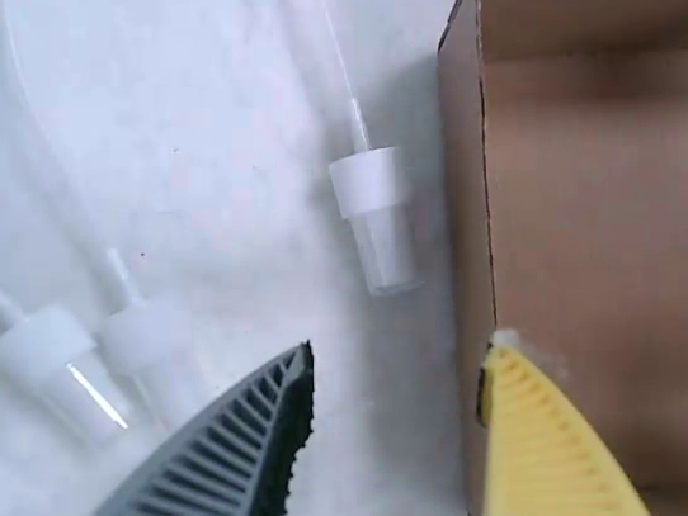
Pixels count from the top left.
What's the range from the camera to the point at (472,192)?
A) 2.3 inches B) 3.7 inches C) 1.5 inches D) 5.8 inches
D
depth from camera for the point at (46,81)
A) 7.1 inches B) 3.6 inches C) 14.1 inches
A
If I'm looking through this camera, how far away is the point at (142,254)?
A) 4.5 inches B) 7.1 inches
B
please estimate depth for the point at (257,382)
A) 4.5 inches B) 2.5 inches
A
